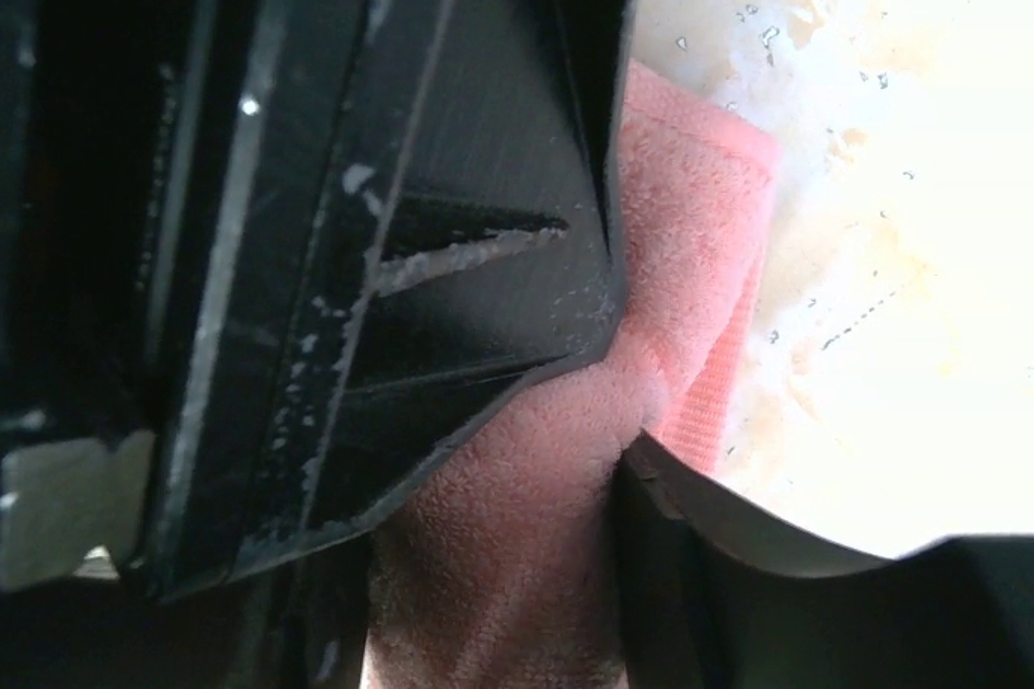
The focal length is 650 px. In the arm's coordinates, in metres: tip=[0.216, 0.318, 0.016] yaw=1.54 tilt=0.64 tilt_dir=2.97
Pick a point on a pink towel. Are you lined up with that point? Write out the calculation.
Pink towel: pixel (495, 612)
Spot straight below the gripper: (498, 421)
Offset right in the picture: about -0.005 m
Offset up in the picture: about -0.016 m
Picture right, in the arm's axes = (cos(yaw), sin(yaw)) = (cos(1.54), sin(1.54)) = (0.031, 1.000)
Picture up, in the arm's axes = (-sin(yaw), cos(yaw)) = (-1.000, 0.031)
Move = offset right * picture right + offset up * picture up = -0.005 * (0.031, 1.000) + (-0.016) * (-1.000, 0.031) = (0.016, -0.005) m
Goal = tip + move = (0.216, 0.318) + (0.016, -0.005) = (0.232, 0.313) m
Distance to move = sqrt(0.016^2 + (-0.005)^2) = 0.017 m
Lined up (within 0.02 m)? 0.017 < 0.02, so yes
